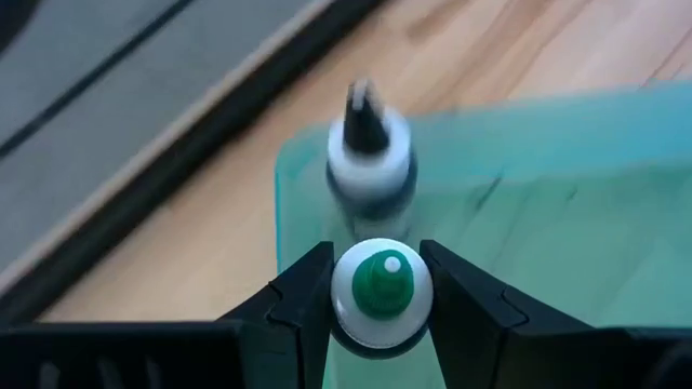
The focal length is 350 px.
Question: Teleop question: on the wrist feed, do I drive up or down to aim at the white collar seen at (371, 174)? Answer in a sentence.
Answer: That's a move up.

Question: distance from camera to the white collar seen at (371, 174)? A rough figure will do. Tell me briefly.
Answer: 11 cm, roughly.

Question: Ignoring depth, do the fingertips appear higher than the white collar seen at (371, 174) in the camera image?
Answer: No.

